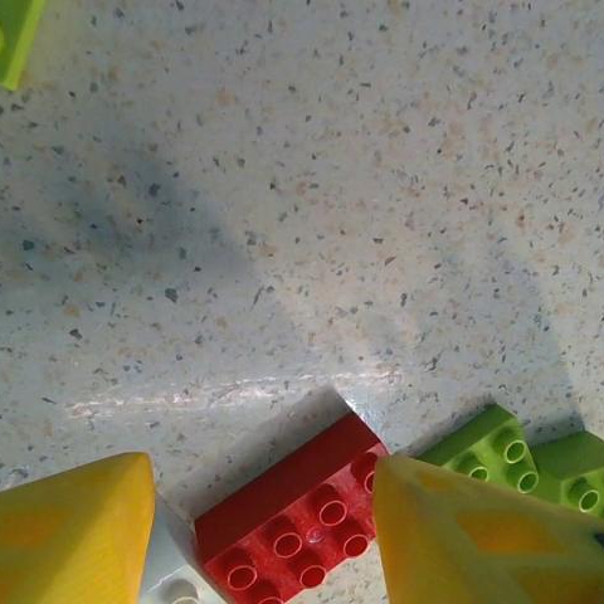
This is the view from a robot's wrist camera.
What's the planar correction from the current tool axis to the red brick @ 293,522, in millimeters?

To line the gripper up with the red brick @ 293,522 in its own frame, it should move 10 mm to the right and 53 mm down.

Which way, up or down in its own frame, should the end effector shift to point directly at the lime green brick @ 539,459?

Shift down.

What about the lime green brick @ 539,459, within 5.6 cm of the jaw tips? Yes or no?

no

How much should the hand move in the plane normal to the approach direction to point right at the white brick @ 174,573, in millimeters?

It's 25 mm to the left and 61 mm down.

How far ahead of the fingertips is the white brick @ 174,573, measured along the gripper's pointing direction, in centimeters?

2.2 cm from the fingertips.

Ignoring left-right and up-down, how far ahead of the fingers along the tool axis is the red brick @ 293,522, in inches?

1.3 in more.

